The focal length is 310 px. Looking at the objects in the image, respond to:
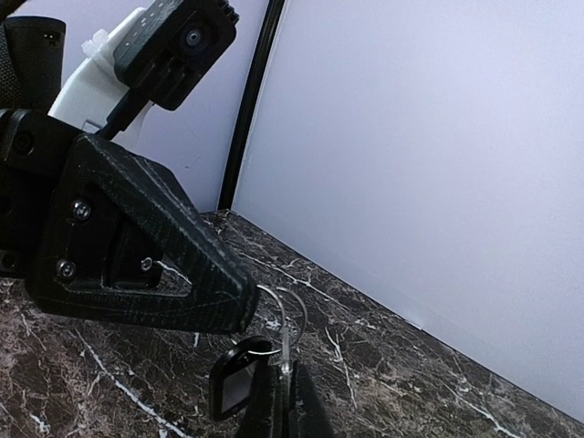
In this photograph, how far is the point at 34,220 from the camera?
8.8 centimetres

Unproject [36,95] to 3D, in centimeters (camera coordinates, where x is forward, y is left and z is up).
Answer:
(12.4, 13.4, 6.7)

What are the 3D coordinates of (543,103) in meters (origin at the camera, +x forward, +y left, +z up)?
(0.403, -0.472, 0.210)

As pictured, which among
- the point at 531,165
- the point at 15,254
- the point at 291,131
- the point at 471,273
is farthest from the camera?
the point at 291,131

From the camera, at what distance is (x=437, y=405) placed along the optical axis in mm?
390

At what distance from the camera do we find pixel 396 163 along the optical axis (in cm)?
60.8

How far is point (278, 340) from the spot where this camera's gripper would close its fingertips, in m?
0.393

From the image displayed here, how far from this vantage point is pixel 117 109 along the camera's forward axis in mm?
113

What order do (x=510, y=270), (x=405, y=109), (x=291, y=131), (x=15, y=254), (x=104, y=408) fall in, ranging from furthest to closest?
(x=291, y=131)
(x=405, y=109)
(x=510, y=270)
(x=104, y=408)
(x=15, y=254)

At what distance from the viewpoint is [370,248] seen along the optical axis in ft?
2.195

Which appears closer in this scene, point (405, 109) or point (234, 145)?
point (405, 109)

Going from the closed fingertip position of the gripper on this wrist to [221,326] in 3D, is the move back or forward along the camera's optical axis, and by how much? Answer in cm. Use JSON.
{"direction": "back", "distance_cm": 1.7}

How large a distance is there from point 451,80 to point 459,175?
0.188 metres

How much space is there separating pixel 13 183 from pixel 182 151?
71.2 centimetres

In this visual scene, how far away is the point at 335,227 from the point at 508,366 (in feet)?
1.670

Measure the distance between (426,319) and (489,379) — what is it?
192mm

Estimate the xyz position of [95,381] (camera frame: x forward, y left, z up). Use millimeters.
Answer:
(293, 224, -194)

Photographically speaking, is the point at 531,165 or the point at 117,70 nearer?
the point at 117,70

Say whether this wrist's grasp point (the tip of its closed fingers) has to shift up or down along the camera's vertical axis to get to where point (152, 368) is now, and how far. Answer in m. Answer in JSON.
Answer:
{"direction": "down", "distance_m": 0.138}

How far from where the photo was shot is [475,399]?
1.343 ft

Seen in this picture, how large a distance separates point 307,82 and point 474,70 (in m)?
0.389

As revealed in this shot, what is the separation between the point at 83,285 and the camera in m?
0.090

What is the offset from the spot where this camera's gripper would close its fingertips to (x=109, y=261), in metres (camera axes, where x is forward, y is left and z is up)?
(0.009, 0.064, 0.036)

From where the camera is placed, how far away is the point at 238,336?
44.9 centimetres

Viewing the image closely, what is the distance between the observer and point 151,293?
83 mm

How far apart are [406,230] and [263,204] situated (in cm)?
39.3

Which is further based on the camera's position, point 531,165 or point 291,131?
point 291,131
